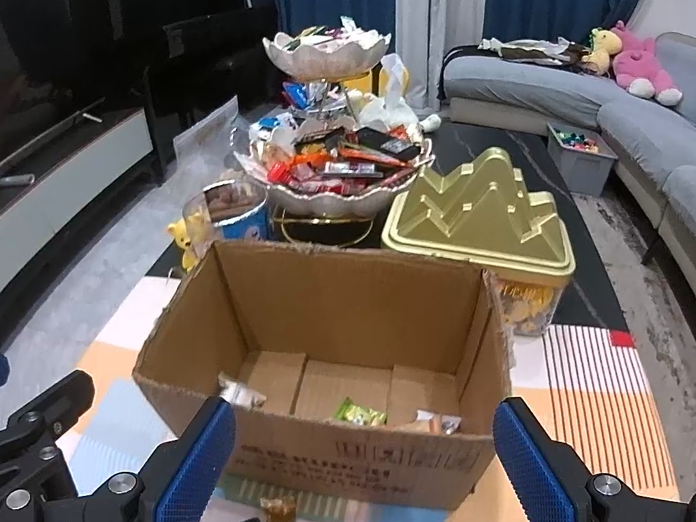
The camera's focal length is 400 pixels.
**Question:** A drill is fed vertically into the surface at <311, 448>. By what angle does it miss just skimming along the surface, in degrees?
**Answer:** 2

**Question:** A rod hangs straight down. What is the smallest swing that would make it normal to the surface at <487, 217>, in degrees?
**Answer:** 69

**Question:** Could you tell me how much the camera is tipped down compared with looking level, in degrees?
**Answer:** 38

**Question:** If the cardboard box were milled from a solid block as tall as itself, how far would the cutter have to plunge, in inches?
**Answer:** 5.4

